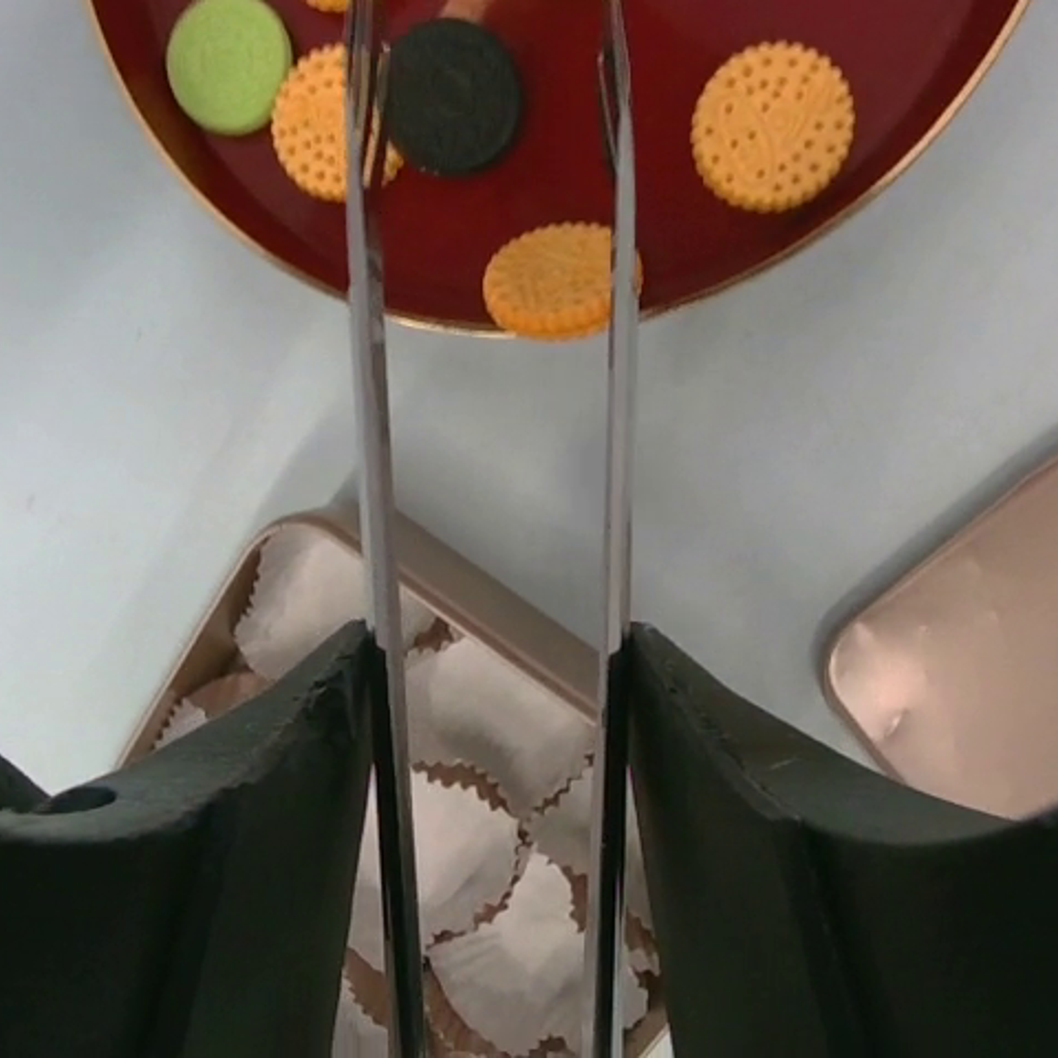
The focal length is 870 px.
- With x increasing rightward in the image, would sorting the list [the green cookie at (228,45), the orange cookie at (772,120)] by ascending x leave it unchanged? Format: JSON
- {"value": "yes"}
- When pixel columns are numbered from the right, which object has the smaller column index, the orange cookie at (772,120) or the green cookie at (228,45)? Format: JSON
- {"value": "the orange cookie"}
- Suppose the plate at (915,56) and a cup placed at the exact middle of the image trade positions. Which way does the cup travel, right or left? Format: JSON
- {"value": "right"}
